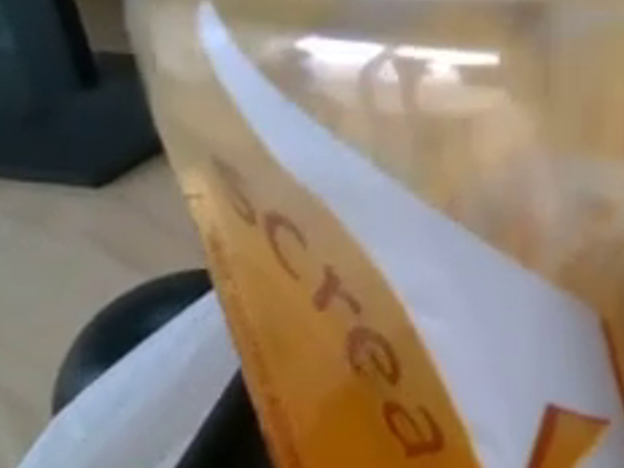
Quick one: depth of the point at (108, 203)? In cm, please. No need to be exact. The point at (108, 203) sits about 42 centimeters away.
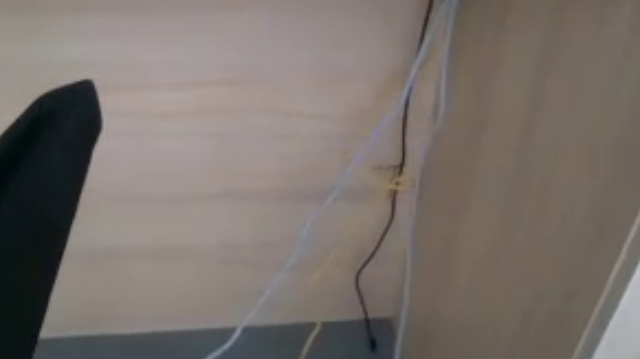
Quick one: depth of the point at (223, 258)? In cm, please. No need to be exact. The point at (223, 258) sits about 116 centimeters away.
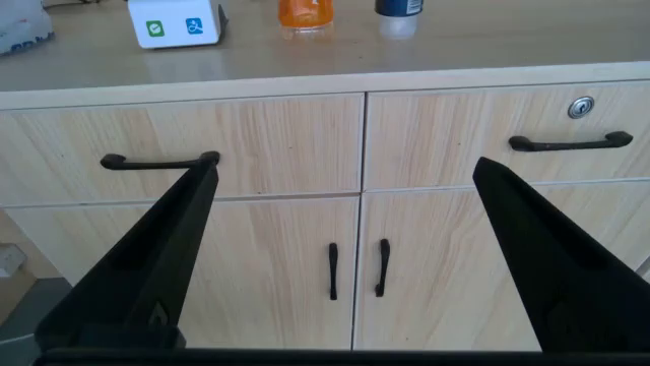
Quick one: depth of the point at (387, 62)? In cm, please. No need to be exact. The point at (387, 62) sits about 29 centimeters away.
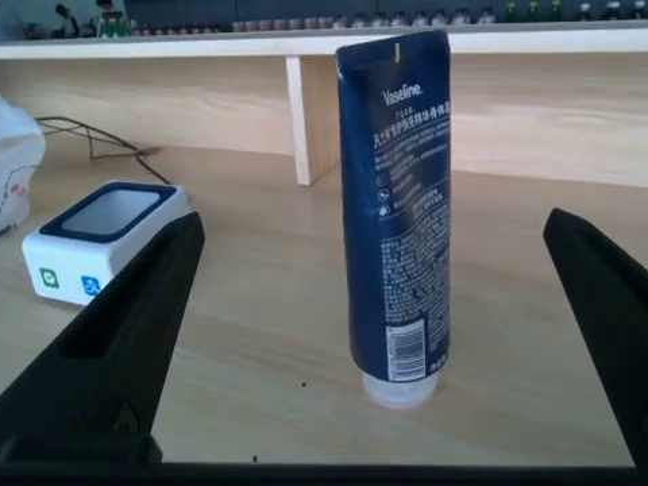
Quick one: depth of the point at (432, 92)? In cm, please. No need to be exact. The point at (432, 92) sits about 19 centimeters away.
